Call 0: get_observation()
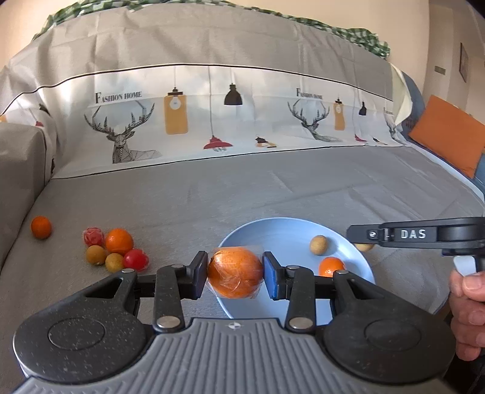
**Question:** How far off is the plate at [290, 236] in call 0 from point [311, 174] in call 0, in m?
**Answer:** roughly 0.243 meters

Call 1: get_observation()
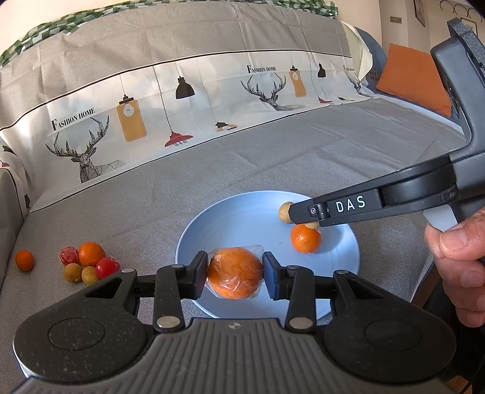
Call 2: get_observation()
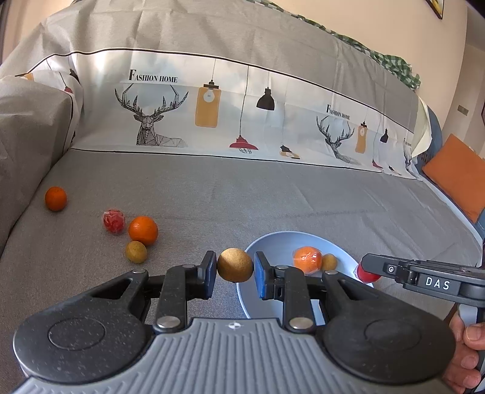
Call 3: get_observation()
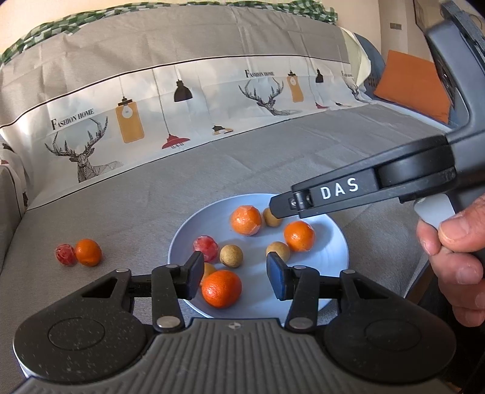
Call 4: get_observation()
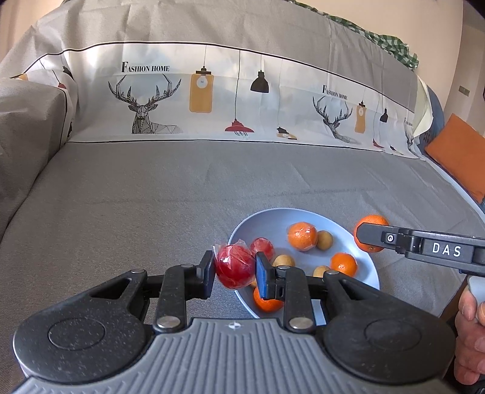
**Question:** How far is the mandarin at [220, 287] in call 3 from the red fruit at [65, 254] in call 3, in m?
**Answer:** I'd say 0.229 meters.

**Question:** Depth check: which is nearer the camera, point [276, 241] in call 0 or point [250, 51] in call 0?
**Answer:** Point [276, 241] in call 0, I think.

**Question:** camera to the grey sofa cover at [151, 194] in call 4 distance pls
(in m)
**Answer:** Around 0.331 meters.

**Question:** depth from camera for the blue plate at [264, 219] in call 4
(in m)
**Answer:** The camera is 0.303 meters from the blue plate at [264, 219] in call 4.

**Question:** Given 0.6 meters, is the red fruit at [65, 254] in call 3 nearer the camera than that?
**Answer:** yes

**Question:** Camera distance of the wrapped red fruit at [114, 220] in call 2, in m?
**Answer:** Somewhere near 0.260 meters.

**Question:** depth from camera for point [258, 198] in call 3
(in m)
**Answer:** 0.319 meters or so.

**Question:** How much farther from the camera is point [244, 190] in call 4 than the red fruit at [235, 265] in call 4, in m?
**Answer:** Looks like 0.251 meters.

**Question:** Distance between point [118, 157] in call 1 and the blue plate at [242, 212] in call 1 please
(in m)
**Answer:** Around 0.397 meters, point to point.

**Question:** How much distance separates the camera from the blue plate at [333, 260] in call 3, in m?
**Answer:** It's 0.230 meters away.

